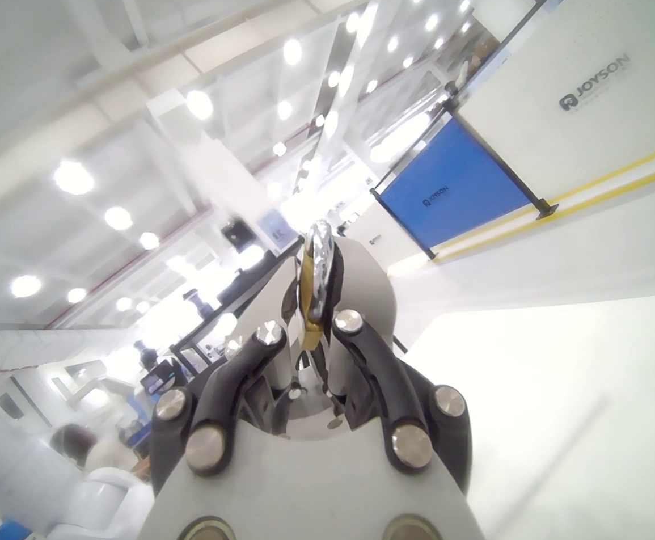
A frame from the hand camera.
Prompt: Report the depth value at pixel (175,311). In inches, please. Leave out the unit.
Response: 232.2

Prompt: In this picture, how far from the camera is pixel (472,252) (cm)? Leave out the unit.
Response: 264.5

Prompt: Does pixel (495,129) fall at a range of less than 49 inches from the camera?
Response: no

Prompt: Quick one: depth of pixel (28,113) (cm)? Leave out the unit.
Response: 227.8

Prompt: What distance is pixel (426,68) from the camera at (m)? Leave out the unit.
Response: 5.875

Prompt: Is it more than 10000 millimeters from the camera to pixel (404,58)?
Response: no

